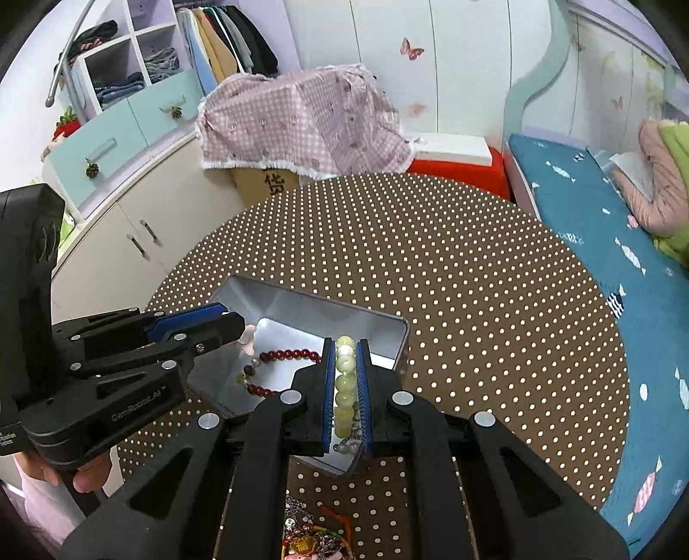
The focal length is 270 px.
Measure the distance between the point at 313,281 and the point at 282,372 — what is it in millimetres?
100

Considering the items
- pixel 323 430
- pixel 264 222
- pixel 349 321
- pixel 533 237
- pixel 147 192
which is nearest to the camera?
pixel 323 430

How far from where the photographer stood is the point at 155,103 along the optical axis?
0.652 m

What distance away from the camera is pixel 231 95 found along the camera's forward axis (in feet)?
2.907

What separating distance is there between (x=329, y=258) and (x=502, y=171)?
1.165m

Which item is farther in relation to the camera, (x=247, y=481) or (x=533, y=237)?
(x=533, y=237)

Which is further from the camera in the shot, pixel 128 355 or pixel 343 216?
pixel 343 216

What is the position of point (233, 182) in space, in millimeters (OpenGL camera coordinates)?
(-498, 441, -1067)

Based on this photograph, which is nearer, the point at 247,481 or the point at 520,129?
the point at 247,481

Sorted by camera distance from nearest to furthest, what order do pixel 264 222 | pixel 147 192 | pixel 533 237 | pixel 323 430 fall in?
1. pixel 323 430
2. pixel 533 237
3. pixel 264 222
4. pixel 147 192

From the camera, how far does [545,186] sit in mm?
750

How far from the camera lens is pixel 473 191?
0.322m

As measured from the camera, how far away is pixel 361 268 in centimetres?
26.8

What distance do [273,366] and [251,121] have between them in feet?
2.969

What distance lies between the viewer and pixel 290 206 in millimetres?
372

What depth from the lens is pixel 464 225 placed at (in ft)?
0.928

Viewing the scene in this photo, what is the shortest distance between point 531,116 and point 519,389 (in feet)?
4.861

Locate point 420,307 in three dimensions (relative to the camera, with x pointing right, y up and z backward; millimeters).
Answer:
(67, -23, -226)

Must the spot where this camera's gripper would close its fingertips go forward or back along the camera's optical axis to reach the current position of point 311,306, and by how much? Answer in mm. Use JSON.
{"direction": "forward", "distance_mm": 49}

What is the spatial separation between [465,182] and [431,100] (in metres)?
0.505

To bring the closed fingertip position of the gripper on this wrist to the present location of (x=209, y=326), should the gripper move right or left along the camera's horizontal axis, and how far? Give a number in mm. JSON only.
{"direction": "left", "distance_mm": 77}

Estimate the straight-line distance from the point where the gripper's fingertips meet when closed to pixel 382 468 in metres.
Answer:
0.096

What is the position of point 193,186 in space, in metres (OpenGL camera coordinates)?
(-0.590, 0.371, -0.874)

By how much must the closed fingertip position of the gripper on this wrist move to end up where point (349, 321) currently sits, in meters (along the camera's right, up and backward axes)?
(0.002, 0.010, -0.043)

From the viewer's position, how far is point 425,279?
0.245 meters

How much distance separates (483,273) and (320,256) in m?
0.173

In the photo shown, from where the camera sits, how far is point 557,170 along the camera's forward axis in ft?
2.629
